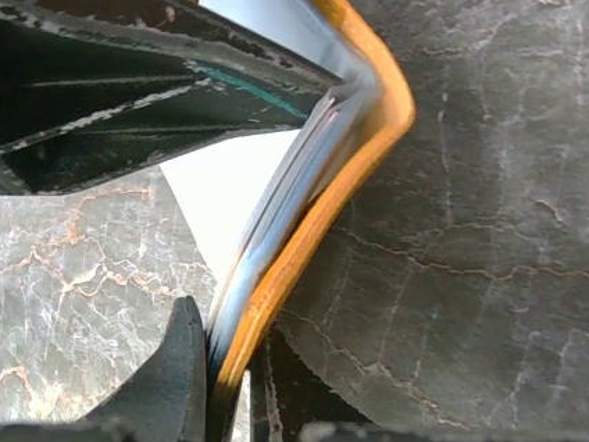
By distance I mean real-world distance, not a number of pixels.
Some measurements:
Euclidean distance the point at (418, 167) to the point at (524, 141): 1.1 inches
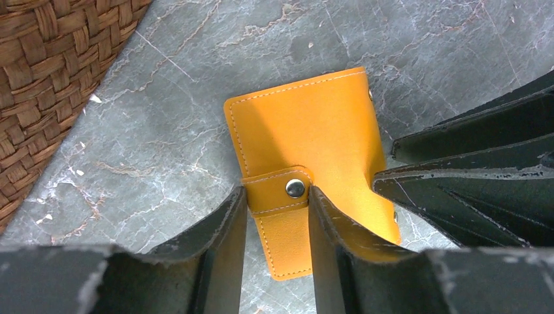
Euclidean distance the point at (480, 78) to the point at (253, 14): 5.5 inches
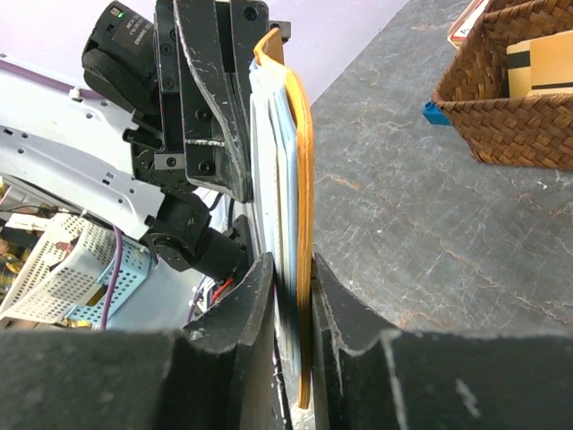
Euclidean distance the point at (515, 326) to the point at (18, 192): 33.2 inches
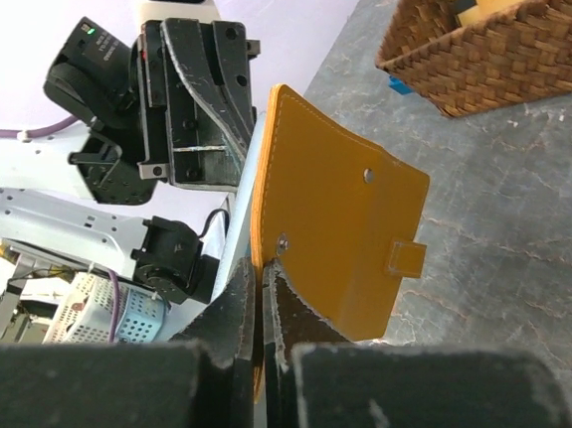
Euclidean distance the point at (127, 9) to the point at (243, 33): 20.2 inches
